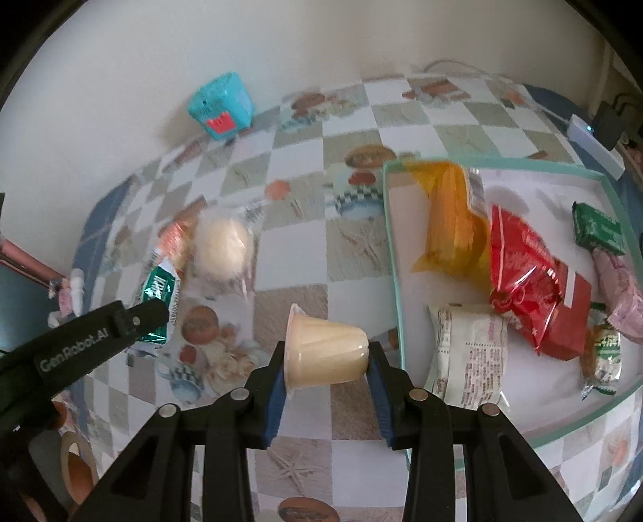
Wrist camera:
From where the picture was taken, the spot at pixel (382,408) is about 8 cm away.
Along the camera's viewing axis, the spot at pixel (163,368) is 21 cm out.
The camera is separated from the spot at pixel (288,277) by 21 cm.
